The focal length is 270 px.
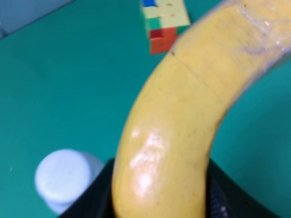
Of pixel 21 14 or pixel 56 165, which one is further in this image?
pixel 21 14

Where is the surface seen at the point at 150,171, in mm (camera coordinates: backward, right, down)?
(-79, 1, 18)

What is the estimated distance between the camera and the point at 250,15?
0.286 ft

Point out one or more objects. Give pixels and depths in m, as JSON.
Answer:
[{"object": "banana", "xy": [182, 114], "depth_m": 0.081}]

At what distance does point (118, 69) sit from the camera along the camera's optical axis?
15.61 inches

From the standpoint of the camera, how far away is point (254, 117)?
37.8cm

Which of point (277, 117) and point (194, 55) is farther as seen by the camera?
point (277, 117)

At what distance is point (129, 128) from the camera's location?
8.6cm

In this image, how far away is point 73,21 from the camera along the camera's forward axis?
1.387ft

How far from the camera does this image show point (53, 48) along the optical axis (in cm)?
40.3

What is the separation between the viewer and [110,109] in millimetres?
373

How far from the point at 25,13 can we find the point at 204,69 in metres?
0.393

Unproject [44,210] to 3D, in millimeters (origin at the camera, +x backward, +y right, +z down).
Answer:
(-320, -119, 116)

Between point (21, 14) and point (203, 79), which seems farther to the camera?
point (21, 14)

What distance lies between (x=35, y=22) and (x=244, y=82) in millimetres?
405

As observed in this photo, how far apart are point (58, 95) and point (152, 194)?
32.5 centimetres

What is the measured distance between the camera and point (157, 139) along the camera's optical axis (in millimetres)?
80

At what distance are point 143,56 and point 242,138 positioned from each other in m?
0.180
